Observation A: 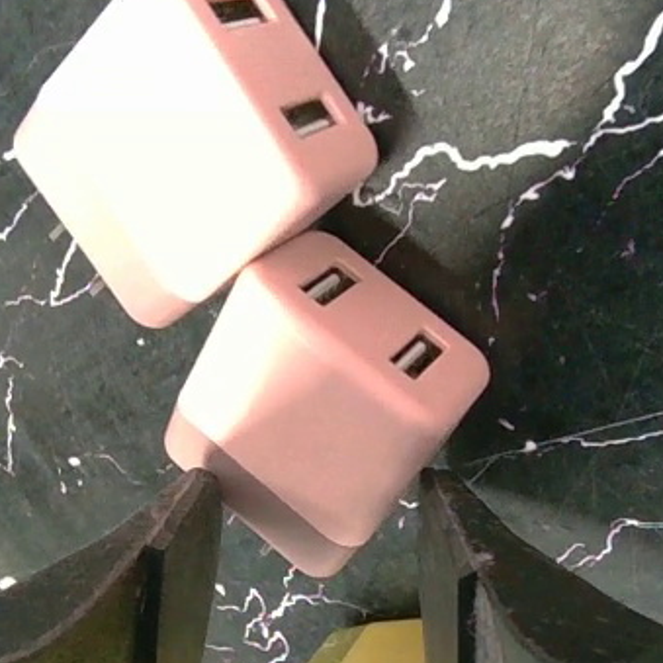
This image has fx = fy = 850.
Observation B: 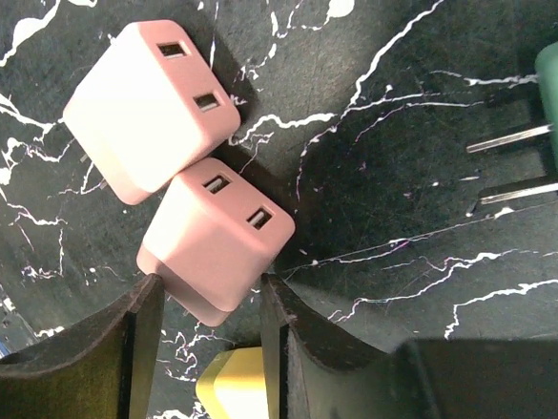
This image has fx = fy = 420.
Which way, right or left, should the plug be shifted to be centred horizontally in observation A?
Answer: Right.
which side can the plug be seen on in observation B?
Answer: Left.
